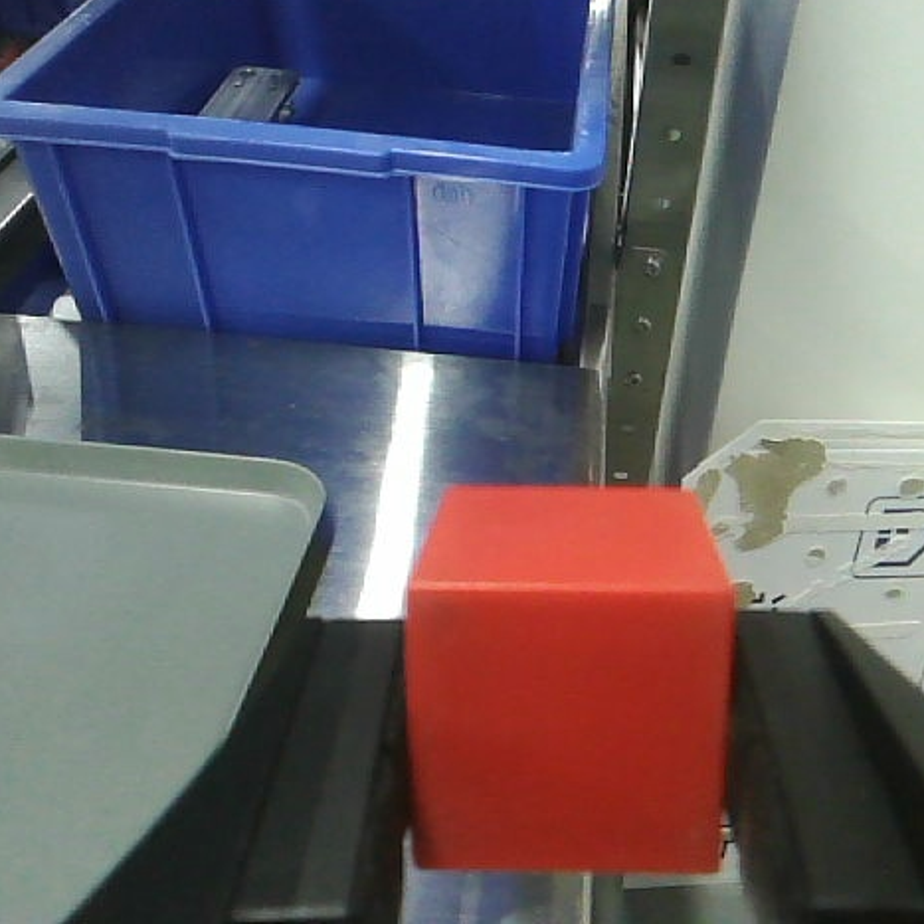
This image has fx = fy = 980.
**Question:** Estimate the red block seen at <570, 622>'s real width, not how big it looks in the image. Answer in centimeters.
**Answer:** roughly 3.2 cm

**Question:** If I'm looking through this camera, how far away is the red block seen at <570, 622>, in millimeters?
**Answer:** Around 94 mm.

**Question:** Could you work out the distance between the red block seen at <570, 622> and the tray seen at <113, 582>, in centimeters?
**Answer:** About 38.2 cm apart.

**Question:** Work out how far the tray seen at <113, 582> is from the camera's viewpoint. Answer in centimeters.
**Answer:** Depth: 42.0 cm.

